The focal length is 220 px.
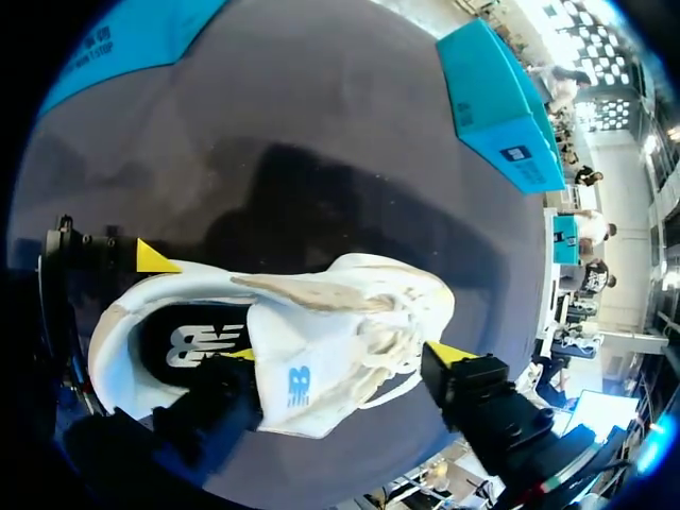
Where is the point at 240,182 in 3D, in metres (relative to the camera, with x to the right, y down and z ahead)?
(-0.094, -0.065, 0.158)

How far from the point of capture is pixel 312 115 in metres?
0.18

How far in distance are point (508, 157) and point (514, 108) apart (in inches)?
5.45

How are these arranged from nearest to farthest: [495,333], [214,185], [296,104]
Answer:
1. [214,185]
2. [296,104]
3. [495,333]

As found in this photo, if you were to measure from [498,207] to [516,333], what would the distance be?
37.1cm

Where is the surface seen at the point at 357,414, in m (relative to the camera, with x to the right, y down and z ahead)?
(0.003, 0.187, 0.226)

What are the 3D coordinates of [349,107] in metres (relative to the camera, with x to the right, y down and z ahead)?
(-0.007, -0.168, 0.204)

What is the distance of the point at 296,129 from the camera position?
17.8 centimetres

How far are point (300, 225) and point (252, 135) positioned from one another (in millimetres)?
95

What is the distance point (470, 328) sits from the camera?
1.097ft

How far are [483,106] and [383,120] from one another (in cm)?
18.7

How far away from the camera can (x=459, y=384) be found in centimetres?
7.1

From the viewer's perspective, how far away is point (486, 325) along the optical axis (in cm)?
36.8

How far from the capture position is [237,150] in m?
0.15

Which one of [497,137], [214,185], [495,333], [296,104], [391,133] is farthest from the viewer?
[495,333]

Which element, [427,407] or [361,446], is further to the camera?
[427,407]

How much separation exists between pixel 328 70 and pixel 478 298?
1.325 feet

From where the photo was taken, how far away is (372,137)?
0.22 m

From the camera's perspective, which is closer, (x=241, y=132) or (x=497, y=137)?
(x=241, y=132)

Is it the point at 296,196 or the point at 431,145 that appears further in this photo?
the point at 431,145

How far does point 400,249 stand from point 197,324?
0.21 metres

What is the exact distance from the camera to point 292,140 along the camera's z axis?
17.7 centimetres

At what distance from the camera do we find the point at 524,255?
1.563ft
